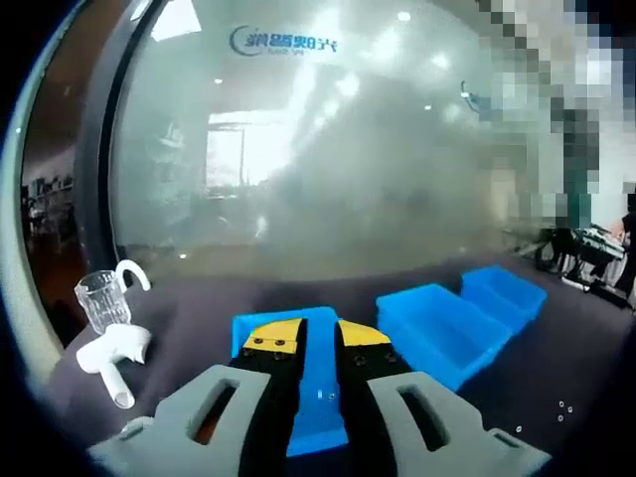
### At what distance from the camera does the spot at pixel (410, 132) appear (mm)? Number only.
429

### From where the camera is, is the spot at pixel (181, 178) the more distant one compared to the spot at pixel (412, 380)? Reply YES or NO.
YES.

### Please report the distance between the lens and the spot at pixel (473, 151). [mm] Number only.
488

### Is the spot at pixel (281, 237) less than 300 millimetres out from the lens? Reply YES or NO.
NO.

